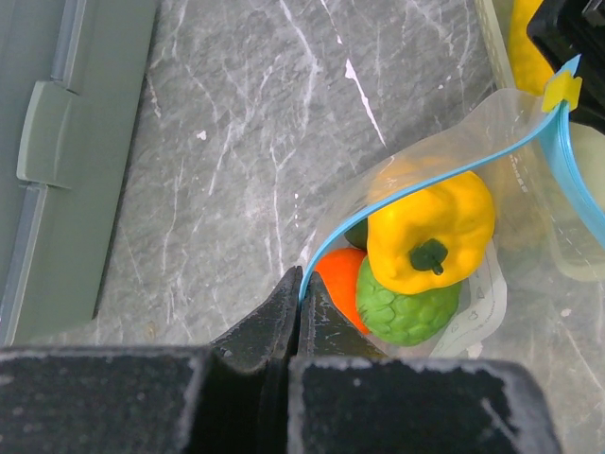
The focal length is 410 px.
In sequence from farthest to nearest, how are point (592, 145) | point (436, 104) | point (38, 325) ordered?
1. point (38, 325)
2. point (436, 104)
3. point (592, 145)

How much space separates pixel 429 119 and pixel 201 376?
38.3 centimetres

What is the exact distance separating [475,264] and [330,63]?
276 mm

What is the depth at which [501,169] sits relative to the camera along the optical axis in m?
0.340

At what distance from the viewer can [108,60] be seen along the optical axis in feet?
1.417

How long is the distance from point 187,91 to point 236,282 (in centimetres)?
22.8

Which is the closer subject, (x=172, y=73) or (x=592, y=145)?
(x=592, y=145)

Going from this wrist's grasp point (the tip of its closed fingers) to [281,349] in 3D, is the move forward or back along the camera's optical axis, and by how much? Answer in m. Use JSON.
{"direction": "back", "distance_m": 0.069}

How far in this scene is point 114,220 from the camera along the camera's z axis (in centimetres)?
49.5

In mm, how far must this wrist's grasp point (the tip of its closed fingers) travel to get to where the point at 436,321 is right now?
135

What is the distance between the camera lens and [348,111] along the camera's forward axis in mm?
406

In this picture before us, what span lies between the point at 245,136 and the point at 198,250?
0.133 m

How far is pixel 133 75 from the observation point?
18.71 inches

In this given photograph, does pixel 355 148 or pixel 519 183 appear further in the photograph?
pixel 355 148

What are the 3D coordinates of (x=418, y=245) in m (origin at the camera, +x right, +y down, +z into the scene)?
(0.064, 0.010, 0.222)

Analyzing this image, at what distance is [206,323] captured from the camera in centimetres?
44.1

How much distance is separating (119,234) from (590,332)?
0.488 m

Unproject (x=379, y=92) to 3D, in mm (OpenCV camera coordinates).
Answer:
(76, -132, 397)

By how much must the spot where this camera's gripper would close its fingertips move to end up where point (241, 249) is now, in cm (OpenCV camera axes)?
(-6.5, 0.5, 28.5)

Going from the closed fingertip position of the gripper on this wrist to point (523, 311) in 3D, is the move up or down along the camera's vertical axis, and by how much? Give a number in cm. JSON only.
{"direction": "down", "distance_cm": 5.4}

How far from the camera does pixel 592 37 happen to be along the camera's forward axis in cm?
15.6

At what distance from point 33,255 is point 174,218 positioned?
0.449 ft

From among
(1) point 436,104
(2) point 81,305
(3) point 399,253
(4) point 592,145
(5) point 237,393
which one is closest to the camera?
(5) point 237,393

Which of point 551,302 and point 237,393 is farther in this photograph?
point 551,302

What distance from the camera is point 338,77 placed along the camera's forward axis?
0.413 m

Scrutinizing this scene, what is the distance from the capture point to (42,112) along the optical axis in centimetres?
36.5

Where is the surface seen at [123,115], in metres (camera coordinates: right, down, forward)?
(-0.201, -0.125, 0.467)
